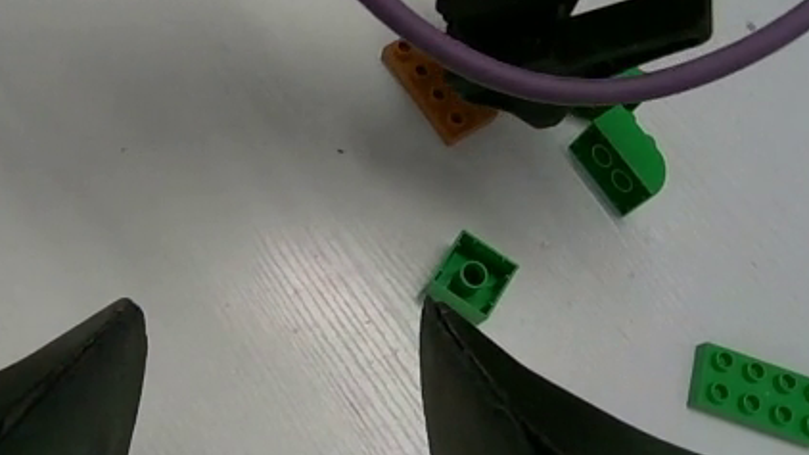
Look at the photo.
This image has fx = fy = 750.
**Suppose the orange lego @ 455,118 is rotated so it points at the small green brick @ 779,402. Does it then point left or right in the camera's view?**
right

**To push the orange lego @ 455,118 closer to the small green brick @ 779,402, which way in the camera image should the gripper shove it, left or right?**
right

